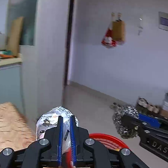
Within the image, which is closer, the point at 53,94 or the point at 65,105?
the point at 53,94

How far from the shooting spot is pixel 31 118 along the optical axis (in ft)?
3.589

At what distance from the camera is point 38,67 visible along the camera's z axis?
0.851 metres

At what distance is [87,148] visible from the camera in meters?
0.073

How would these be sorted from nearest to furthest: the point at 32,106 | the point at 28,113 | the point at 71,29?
the point at 32,106 < the point at 28,113 < the point at 71,29

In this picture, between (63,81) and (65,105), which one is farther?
(65,105)

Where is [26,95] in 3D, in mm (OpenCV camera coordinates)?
(-560, 103, 1033)

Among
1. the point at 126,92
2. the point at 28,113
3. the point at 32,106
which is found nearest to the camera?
the point at 32,106

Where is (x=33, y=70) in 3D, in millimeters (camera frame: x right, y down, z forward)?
(-403, -113, 871)

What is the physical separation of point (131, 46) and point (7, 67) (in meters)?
1.736

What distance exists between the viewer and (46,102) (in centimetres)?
103.9

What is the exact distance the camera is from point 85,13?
6.512 ft

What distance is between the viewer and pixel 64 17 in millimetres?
897

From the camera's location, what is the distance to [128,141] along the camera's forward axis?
1.199 metres

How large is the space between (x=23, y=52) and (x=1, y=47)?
0.528 meters

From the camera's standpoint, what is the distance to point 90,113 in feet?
5.528

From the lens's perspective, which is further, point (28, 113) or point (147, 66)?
point (147, 66)

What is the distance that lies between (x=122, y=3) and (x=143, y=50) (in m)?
0.889

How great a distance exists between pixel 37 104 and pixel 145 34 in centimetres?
178.5

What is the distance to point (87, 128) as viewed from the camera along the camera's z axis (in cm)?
134.6

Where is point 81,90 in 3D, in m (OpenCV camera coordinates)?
(-0.053, 0.135, 2.387)

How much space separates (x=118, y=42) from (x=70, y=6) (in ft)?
3.950

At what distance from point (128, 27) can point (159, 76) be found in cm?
88.8
